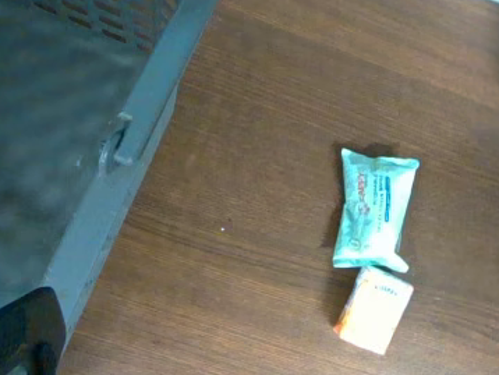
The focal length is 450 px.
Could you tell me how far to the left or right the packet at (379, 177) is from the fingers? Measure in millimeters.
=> Right: 97 mm.
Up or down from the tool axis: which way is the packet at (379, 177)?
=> Down.
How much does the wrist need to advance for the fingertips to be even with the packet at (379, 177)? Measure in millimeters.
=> 357 mm.
